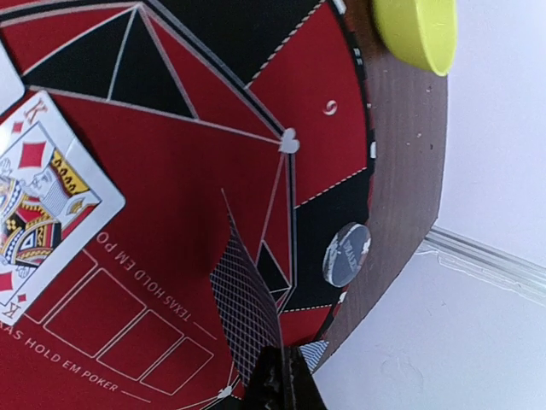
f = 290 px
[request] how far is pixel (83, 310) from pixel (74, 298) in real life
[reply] around 0.8 cm
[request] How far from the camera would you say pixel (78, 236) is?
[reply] around 10.1 cm
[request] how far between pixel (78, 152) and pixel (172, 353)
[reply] around 12.8 cm
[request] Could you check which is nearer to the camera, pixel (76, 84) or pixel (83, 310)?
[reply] pixel (76, 84)
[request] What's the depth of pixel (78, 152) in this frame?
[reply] around 9.3 cm
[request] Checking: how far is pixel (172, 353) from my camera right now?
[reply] around 15.4 cm
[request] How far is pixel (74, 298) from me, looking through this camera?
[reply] around 10.5 cm
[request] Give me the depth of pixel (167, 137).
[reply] around 11.9 cm
